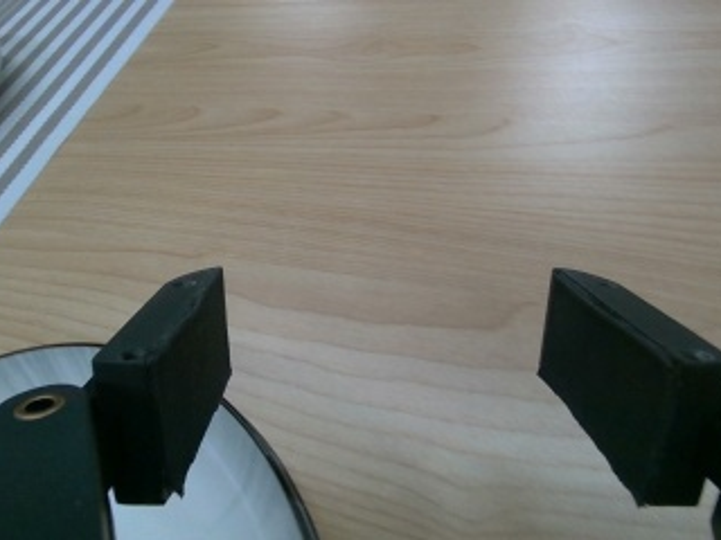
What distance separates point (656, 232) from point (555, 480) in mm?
100

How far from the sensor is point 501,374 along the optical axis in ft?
0.538

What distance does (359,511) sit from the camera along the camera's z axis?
148 millimetres

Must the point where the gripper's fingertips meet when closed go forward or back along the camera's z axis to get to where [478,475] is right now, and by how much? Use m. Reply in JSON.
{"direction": "forward", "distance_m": 0.035}

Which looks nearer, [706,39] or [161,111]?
[706,39]

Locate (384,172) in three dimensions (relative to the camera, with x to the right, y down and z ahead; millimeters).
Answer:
(11, -45, 223)

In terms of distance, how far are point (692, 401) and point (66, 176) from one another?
291mm

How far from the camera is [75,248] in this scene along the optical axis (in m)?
0.229

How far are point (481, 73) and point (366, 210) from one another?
0.103m

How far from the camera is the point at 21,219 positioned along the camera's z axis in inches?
9.75

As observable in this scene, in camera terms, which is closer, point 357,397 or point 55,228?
point 357,397

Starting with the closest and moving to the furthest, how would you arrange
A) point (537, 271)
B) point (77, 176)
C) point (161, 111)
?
point (537, 271), point (77, 176), point (161, 111)

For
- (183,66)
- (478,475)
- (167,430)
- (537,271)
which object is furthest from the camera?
(183,66)

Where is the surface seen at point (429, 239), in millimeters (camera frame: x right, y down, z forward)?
(28, -12, 199)

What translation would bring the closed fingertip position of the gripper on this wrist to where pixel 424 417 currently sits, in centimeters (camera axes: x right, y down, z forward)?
(1.5, 4.2, 4.8)

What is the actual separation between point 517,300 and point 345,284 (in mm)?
64

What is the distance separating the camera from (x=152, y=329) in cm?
7.4

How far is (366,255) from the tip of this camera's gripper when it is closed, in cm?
8.8

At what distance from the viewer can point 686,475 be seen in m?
0.071

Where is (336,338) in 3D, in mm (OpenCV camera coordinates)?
(-9, 25, 181)

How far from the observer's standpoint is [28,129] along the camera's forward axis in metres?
0.293

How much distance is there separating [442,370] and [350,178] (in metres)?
0.100

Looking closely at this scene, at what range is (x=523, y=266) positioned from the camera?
185 mm

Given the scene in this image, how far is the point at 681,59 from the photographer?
23.2cm

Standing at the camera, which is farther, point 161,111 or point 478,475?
point 161,111

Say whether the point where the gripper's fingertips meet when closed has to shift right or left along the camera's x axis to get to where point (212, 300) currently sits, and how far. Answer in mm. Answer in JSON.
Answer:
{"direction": "left", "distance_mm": 33}

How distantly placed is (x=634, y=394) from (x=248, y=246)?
6.57 inches
